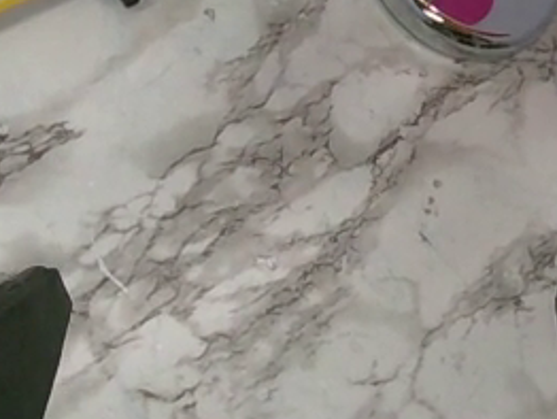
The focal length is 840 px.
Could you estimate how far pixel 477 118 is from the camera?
52.3 centimetres

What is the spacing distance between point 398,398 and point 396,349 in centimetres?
2.6

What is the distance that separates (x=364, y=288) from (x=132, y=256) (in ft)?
0.42

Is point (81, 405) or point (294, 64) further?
point (294, 64)

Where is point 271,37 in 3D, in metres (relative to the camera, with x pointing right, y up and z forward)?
(-0.004, 0.101, 0.487)

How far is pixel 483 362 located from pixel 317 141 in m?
0.16

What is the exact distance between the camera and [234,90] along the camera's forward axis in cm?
47.1

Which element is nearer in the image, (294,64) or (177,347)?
(177,347)

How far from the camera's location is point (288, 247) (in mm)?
458

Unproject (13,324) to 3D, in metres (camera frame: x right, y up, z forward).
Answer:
(-0.040, -0.017, 0.131)

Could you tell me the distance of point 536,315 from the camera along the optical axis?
500mm

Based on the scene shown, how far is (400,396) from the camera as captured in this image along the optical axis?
1.500 ft

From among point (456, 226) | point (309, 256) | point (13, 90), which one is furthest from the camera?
point (456, 226)

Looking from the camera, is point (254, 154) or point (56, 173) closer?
point (56, 173)

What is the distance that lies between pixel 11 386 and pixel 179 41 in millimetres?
357

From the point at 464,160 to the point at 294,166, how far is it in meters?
0.11

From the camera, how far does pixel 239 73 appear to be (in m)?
0.47

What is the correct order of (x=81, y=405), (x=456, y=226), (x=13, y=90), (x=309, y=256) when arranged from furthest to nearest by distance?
(x=456, y=226)
(x=309, y=256)
(x=13, y=90)
(x=81, y=405)

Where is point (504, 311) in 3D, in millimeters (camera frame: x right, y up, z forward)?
(136, -61, 493)

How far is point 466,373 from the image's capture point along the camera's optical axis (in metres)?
0.47

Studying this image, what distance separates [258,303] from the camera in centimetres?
44.4

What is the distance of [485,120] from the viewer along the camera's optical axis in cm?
52.4

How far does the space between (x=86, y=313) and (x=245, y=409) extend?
9.3 cm
